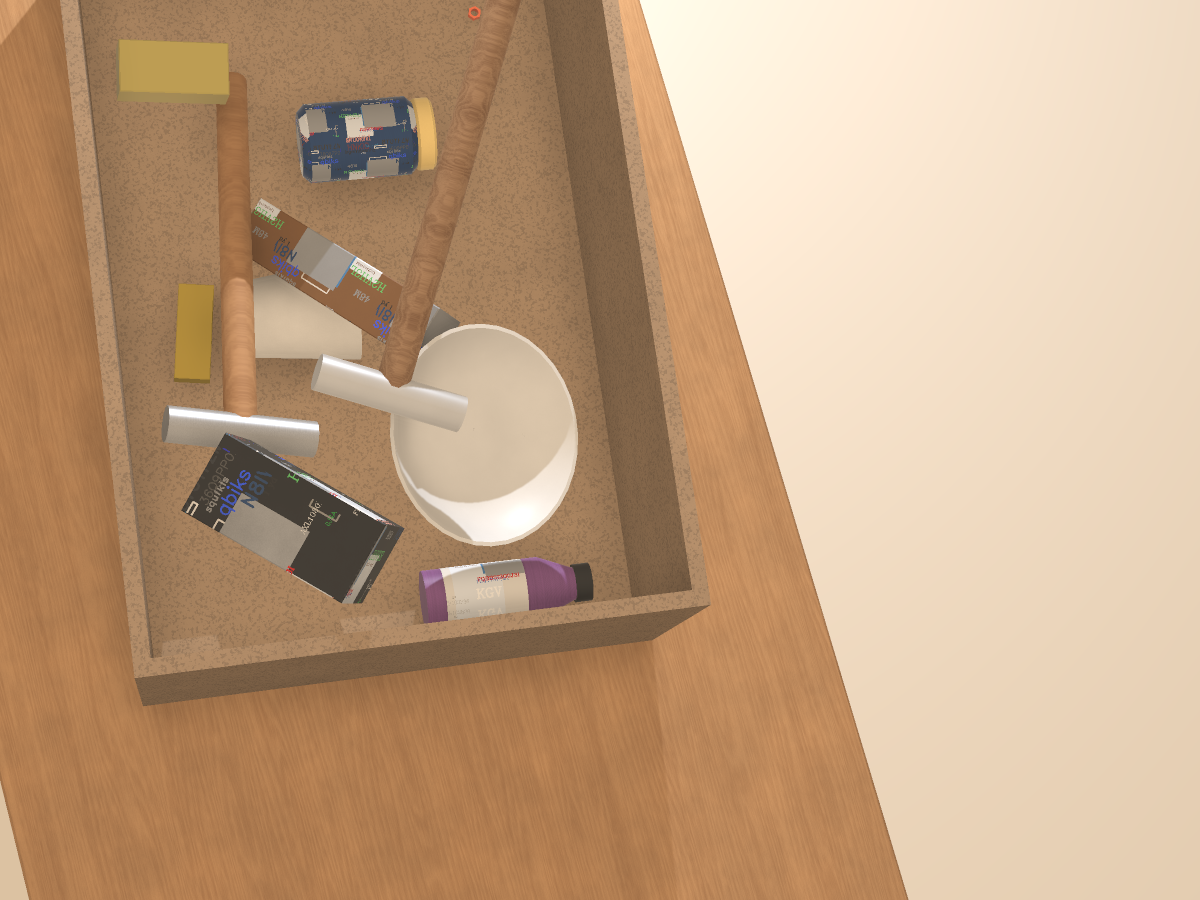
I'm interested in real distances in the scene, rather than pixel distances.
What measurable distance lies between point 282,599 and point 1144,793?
3.795 ft

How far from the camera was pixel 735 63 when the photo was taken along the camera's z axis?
8.580 feet

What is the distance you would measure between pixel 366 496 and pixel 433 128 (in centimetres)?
29.5

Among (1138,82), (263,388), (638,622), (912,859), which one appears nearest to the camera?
(638,622)

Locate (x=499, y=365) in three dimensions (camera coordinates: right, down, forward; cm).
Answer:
(-7.6, -6.4, 174.9)

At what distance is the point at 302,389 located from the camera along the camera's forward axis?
1818mm

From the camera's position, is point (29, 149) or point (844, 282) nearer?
point (29, 149)

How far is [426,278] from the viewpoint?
1645 millimetres

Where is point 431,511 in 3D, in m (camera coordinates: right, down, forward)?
(-0.124, 0.045, 1.697)

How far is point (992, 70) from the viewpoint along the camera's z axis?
266.7cm

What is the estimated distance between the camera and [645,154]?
1.908m

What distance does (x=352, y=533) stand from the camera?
5.156 feet

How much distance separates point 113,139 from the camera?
183.2cm

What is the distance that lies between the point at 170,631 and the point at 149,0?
20.20 inches

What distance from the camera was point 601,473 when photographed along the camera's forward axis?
6.055 feet

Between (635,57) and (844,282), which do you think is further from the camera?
(844,282)

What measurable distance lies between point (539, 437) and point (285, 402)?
209 millimetres
